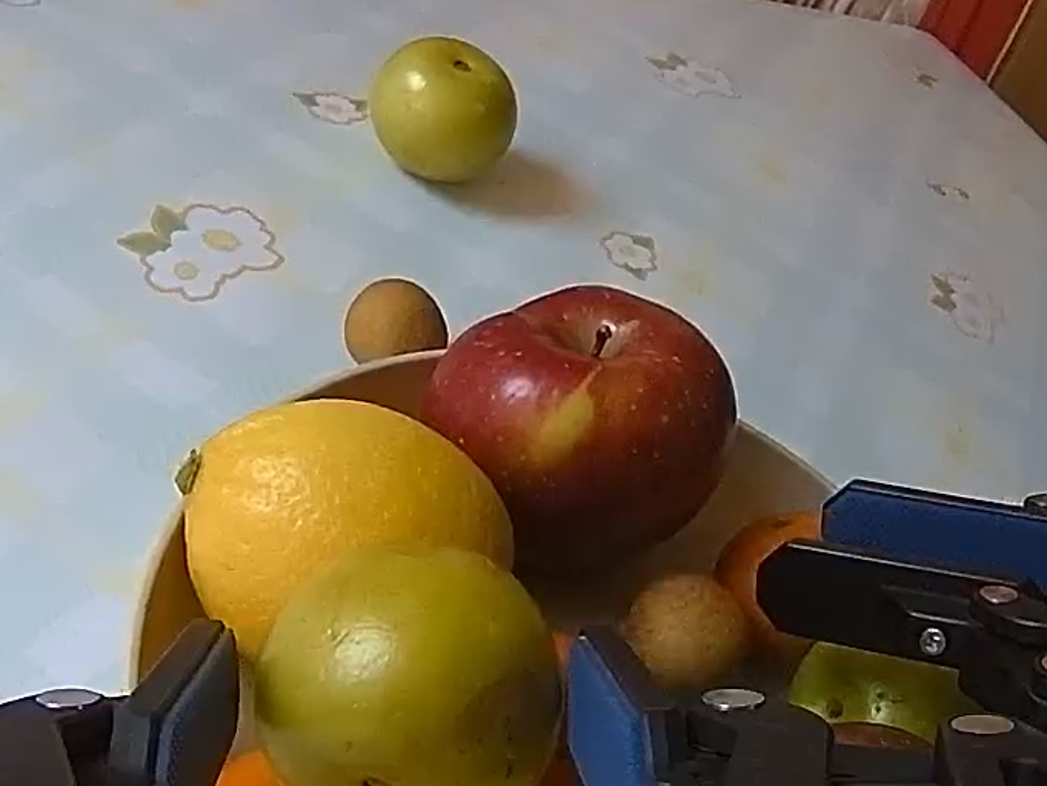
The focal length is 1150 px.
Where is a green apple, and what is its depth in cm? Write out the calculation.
Position in the image: (443, 106)
Edges: (389, 56), (498, 165)
Apparent size = √((498 − 389)² + (165 − 56)²) = 154 px
Physical size ≈ 4.9 cm
Depth = focal length × physical size / apparent size = 1150 × 4.9 / 154 = 36.6 cm
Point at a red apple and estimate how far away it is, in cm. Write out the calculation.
Position in the image: (581, 422)
Edges: (519, 306), (668, 539)
Apparent size = √((668 − 519)² + (539 − 306)²) = 277 px
Physical size ≈ 6.0 cm
Depth = focal length × physical size / apparent size = 1150 × 6.0 / 277 = 24.9 cm
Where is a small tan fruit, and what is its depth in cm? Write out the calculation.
Position in the image: (392, 322)
Edges: (341, 328), (439, 308)
Apparent size = √((439 − 341)² + (328 − 308)²) = 100 px
Physical size ≈ 2.6 cm
Depth = focal length × physical size / apparent size = 1150 × 2.6 / 100 = 29.9 cm
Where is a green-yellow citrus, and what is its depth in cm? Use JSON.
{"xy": [412, 691], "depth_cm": 13.7}
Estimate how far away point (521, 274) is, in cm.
35.8
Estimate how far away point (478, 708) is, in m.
0.139
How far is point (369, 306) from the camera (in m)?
0.296
